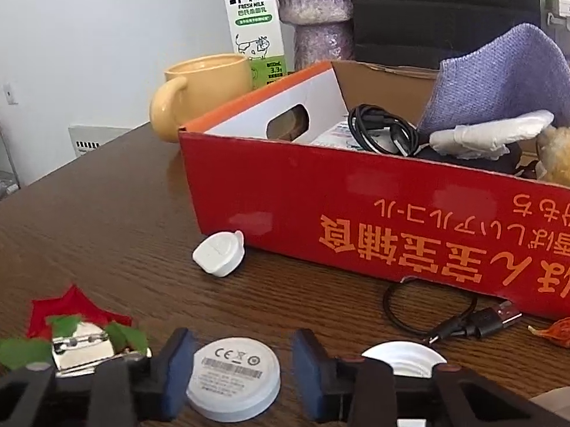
Q: Width of the white plug cap at (220, 252) please. I need it in cm.
A: 3.2 centimeters.
Q: Distance of the red cardboard box at (420, 223) relative to the white round disc at (235, 379) (cm)?
A: 10.6 centimeters.
Q: Which has more distance from the camera: the white lid at (405, 355) or the white plug cap at (220, 252)?
A: The white plug cap.
Q: Report the depth value at the white round disc at (235, 379). I need it in cm.
A: 16.7 centimeters.
